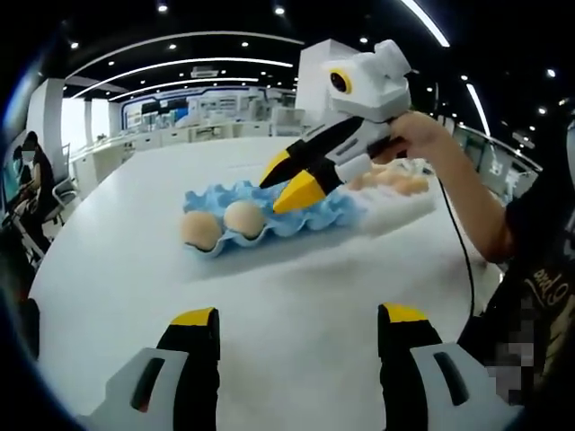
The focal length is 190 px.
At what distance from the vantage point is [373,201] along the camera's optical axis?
10.89 inches

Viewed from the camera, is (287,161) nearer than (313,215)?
Yes

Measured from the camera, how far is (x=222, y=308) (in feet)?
0.455

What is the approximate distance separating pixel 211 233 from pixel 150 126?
5.964m

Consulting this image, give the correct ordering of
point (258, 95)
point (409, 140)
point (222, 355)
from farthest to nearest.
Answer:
point (258, 95), point (409, 140), point (222, 355)

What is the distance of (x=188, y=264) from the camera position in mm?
175

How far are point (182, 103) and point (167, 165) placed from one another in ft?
17.340

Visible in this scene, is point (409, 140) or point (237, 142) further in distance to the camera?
point (237, 142)

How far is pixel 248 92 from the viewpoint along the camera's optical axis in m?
4.655

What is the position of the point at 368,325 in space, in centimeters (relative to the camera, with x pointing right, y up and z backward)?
(6.3, -9.0, -13.3)

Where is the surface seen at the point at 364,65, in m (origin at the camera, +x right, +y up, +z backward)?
(0.059, 0.129, -0.113)

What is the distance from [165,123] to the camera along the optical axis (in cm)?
393.4

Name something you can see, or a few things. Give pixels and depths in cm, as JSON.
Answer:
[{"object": "blue egg tray", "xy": [305, 220], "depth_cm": 21.3}, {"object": "white tray", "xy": [409, 208], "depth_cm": 30.0}]

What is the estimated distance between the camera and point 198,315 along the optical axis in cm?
8.4

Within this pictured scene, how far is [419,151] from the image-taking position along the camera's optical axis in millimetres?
177

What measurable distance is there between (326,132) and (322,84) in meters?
3.308

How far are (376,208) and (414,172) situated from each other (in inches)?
24.10

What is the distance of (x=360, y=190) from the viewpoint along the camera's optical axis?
30.8 centimetres
